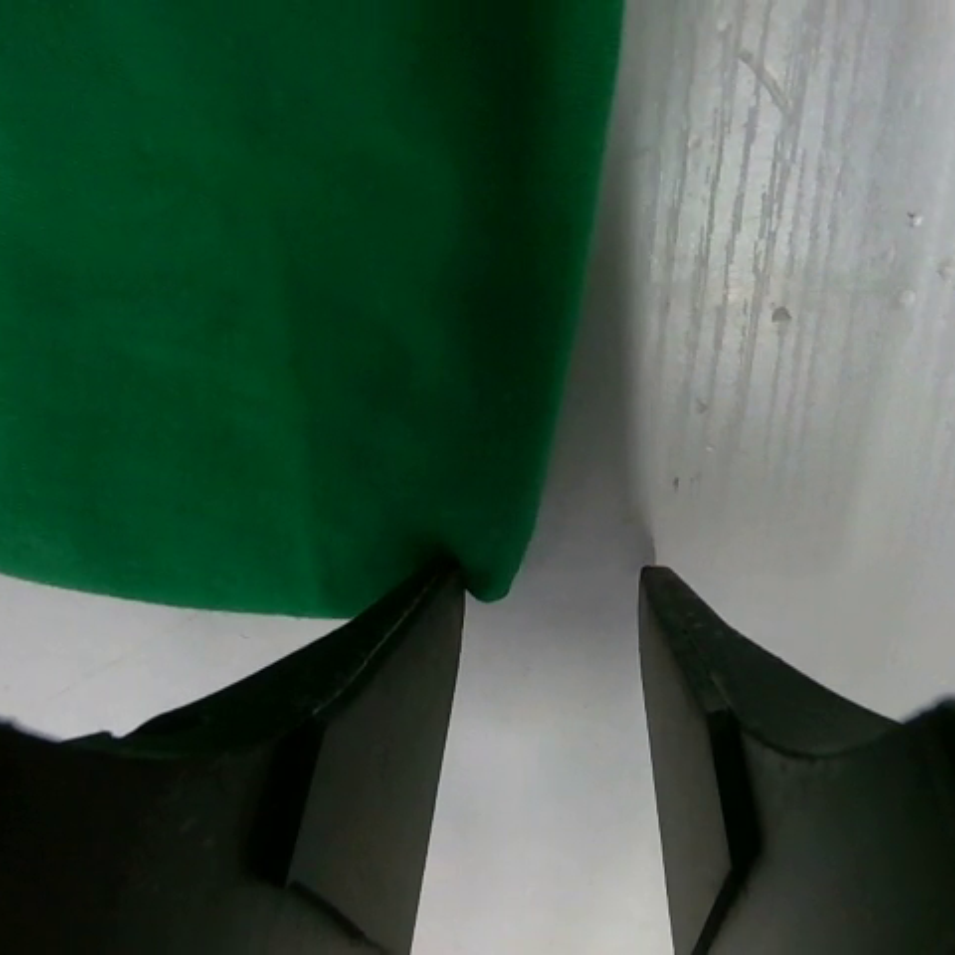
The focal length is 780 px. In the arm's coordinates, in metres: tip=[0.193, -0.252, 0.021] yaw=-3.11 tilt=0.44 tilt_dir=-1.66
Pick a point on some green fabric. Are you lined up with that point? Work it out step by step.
Green fabric: at (271, 237)
Spot straight below the gripper: (549, 568)
Gap right in the picture ≈ -0.041 m
Gap up in the picture ≈ 0.064 m
Picture right, in the arm's axes = (cos(yaw), sin(yaw)) = (cos(-3.11), sin(-3.11)) = (-1.000, -0.032)
Picture up, in the arm's axes = (-sin(yaw), cos(yaw)) = (0.032, -1.000)
Move = gap right · picture right + gap up · picture up = -0.041 · (-1.000, -0.032) + 0.064 · (0.032, -1.000) = (0.043, -0.063) m
Goal = tip + move = (0.193, -0.252) + (0.043, -0.063) = (0.236, -0.315) m
Length of the move = √(0.043² + (-0.063)²) = 0.076 m
Lined up (within 0.02 m)? 0.076 ≥ 0.02, so no
